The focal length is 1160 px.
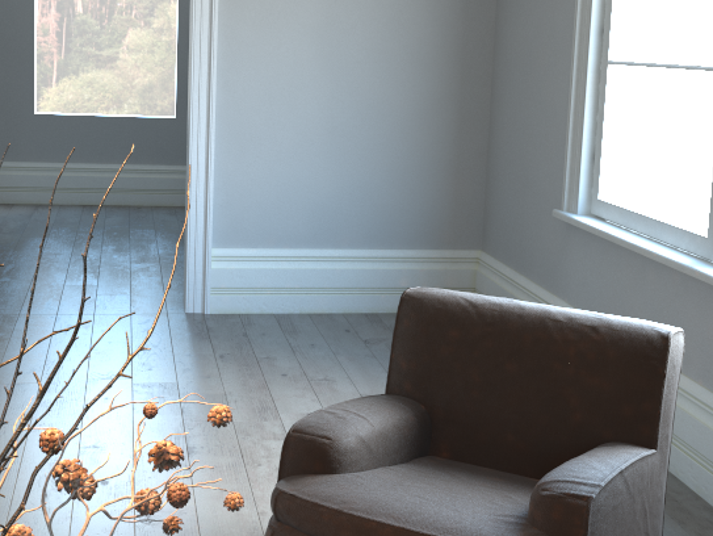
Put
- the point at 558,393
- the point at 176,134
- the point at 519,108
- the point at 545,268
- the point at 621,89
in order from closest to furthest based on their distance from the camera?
the point at 558,393
the point at 621,89
the point at 545,268
the point at 519,108
the point at 176,134

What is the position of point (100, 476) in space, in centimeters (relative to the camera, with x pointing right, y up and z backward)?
(-86, -70, -400)

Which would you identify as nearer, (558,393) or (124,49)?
(558,393)

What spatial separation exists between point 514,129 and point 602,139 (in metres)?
1.07

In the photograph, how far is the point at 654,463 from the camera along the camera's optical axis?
2960 mm

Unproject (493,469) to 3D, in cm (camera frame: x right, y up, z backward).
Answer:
(37, -54, -316)

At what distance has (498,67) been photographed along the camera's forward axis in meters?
6.33

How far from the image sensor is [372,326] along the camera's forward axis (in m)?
6.23

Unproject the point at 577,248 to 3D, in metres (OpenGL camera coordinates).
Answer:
(0.99, 0.09, -5.23)

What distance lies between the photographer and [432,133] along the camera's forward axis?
21.1 ft

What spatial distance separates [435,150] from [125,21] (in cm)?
664

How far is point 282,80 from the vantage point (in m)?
6.22

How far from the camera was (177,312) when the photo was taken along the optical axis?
6.37m

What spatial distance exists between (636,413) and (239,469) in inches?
63.9

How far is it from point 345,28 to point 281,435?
2.62m

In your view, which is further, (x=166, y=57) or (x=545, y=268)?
(x=166, y=57)

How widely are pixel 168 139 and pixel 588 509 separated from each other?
8073 millimetres

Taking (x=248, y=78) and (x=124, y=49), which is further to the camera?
(x=124, y=49)

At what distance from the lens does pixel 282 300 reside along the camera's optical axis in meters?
6.42

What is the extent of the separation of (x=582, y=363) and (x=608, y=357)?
0.24 feet

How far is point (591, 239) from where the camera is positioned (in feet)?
16.6

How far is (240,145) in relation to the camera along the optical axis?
246 inches

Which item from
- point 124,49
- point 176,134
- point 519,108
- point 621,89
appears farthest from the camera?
point 124,49
